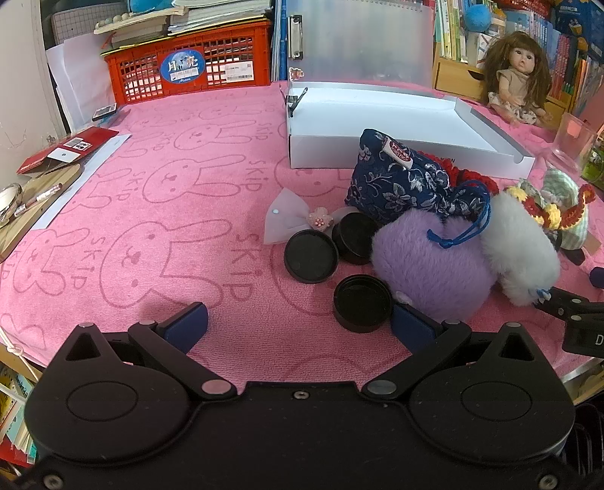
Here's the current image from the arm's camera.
What is the Euclidean distance between the white bow clip at <287, 220> and the purple plush at <426, 264>? Roughly is fine.
About 95 mm.
Say which is more distant from the camera: the spot at <477, 169> or the shallow white box at <377, 113>.
The shallow white box at <377, 113>.
Can you tell how far the purple plush at <426, 264> is from the camera? Roughly is fine.
About 144 mm.
Of the two, the white bow clip at <287, 220> and the spot at <467, 78>, which one is farther back?
The spot at <467, 78>.
depth of the red crate at <188, 68>
Roughly is fine.
About 493 mm.
